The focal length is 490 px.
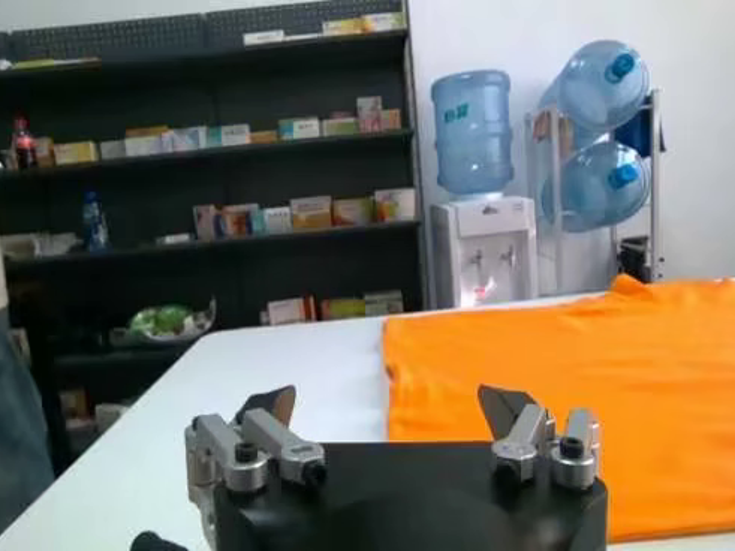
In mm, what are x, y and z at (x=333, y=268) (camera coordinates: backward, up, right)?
(-1981, 26, -138)

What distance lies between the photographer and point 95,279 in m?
1.968

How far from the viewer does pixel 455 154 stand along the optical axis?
1.675m

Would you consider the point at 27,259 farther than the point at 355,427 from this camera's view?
Yes

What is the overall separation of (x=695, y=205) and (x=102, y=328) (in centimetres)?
244.3

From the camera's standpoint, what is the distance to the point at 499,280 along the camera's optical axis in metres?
1.690

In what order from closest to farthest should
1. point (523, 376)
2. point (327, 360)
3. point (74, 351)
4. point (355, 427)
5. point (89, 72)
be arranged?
point (355, 427) < point (523, 376) < point (327, 360) < point (89, 72) < point (74, 351)

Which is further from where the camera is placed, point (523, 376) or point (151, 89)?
point (151, 89)

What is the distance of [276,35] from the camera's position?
5.884ft

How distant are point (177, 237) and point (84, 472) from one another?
5.284ft

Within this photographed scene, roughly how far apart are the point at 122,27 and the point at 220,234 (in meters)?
0.815

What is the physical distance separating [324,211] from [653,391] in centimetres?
154.4

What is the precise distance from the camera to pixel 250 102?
73.31 inches

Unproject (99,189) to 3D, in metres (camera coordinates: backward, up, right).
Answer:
(-1.923, 0.336, -1.050)

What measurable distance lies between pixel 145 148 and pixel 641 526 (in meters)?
1.812

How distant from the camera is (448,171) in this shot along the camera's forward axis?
1.705m

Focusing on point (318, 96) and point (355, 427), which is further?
point (318, 96)

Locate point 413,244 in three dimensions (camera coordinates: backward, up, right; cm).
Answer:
(-194.6, 12.0, 18.3)

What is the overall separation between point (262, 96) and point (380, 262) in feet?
2.551

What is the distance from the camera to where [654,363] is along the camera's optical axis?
18.16 inches

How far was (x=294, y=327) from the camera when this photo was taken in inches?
28.29

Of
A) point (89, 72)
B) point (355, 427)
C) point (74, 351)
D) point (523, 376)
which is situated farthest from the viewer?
point (74, 351)

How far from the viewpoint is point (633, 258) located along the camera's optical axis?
1.901 m
